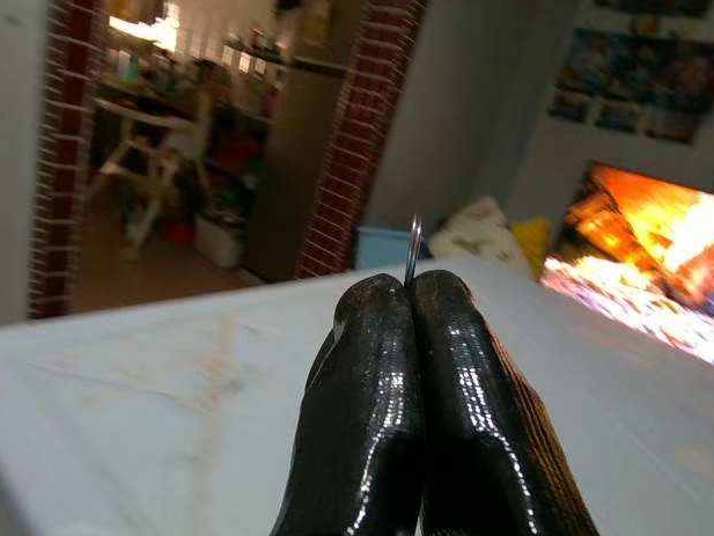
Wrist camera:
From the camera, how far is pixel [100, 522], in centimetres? 18.4
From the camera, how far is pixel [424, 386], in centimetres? 6.5
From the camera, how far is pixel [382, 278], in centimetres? 9.2
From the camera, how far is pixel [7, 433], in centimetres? 21.1
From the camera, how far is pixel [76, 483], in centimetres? 19.7
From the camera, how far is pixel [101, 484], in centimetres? 19.9
